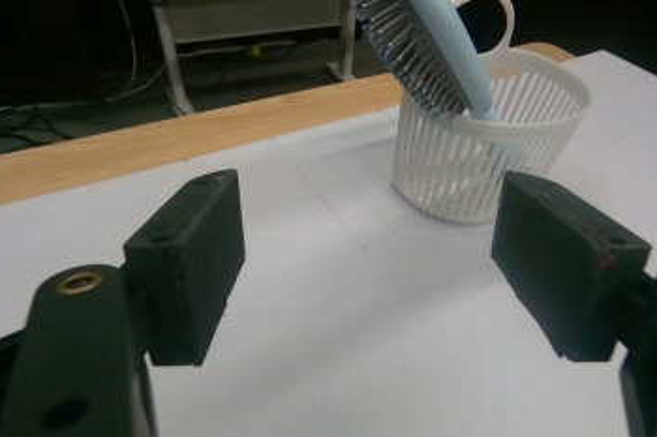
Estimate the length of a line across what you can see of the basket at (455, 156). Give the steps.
True size ≈ 15.7 cm
Edges: (405, 198), (550, 61)
Size in the image = sqrt((550 - 405)^2 + (198 - 61)^2) = 199 px
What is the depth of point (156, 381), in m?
0.212
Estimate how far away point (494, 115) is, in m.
0.257
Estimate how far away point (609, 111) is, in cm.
47.1
